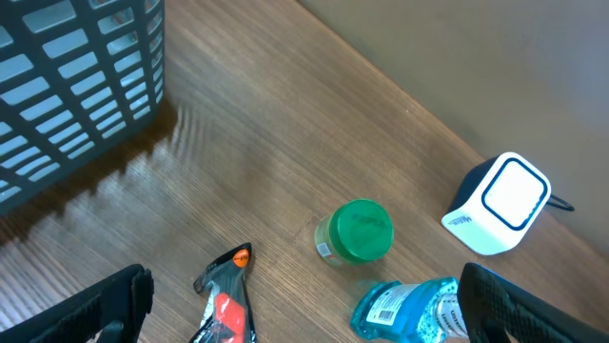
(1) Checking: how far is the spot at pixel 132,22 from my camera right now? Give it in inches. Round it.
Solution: 9 inches.
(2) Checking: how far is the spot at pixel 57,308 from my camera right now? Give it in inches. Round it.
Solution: 3 inches.
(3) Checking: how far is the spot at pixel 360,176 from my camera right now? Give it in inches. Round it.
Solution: 18 inches.
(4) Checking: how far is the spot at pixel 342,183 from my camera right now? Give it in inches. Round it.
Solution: 17 inches.
